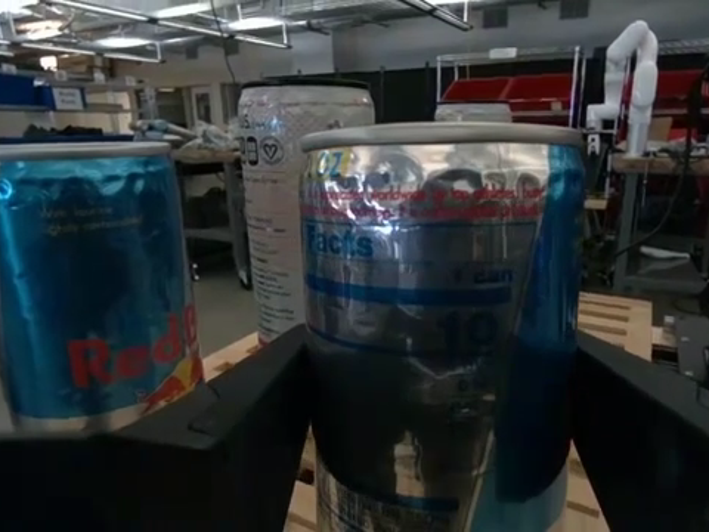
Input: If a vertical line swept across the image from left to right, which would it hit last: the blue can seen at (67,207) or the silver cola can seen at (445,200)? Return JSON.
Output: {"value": "the silver cola can"}
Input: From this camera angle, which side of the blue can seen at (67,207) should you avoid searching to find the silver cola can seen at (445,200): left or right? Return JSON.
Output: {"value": "left"}
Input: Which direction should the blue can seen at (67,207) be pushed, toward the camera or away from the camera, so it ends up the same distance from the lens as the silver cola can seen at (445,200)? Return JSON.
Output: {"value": "toward the camera"}
